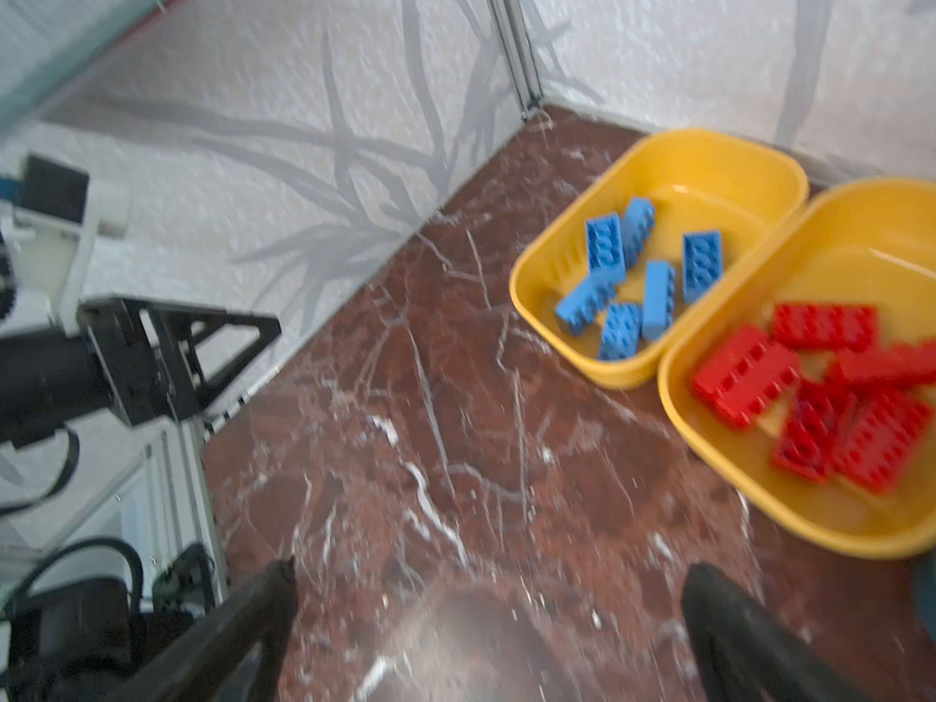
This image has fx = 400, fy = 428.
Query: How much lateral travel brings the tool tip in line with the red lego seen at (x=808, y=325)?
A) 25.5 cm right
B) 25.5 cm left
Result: A)
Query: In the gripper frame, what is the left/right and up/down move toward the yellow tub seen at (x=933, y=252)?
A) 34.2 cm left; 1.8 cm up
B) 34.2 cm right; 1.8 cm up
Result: B)
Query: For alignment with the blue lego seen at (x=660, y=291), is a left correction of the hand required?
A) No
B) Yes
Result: A)
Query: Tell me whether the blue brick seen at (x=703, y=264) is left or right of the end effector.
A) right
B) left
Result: A)
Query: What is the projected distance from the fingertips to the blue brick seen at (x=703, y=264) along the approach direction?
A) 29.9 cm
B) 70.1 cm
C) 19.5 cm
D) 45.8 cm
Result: A)
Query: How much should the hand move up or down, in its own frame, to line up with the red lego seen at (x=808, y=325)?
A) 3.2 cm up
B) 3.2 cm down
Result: B)
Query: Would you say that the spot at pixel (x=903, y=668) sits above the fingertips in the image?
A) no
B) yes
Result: A)
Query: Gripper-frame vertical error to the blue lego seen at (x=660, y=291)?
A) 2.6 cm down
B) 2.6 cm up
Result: A)
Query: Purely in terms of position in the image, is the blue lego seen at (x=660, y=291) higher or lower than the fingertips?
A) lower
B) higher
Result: B)
